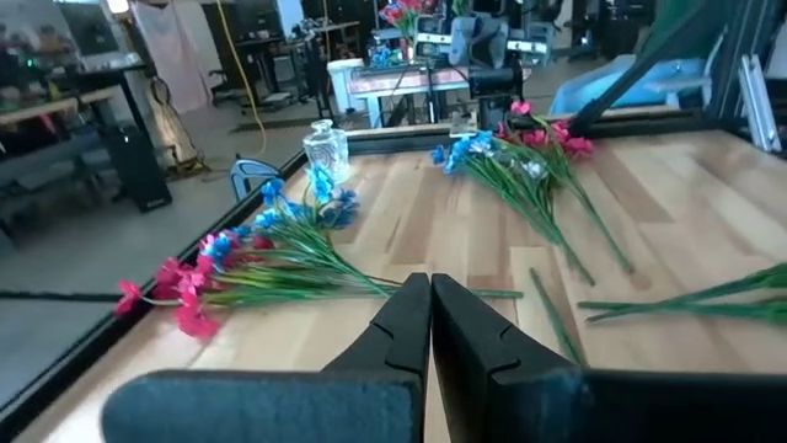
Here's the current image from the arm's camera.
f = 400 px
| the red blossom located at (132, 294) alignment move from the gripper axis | left 281 millimeters; down 149 millimeters |
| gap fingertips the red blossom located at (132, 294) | 409 millimeters |
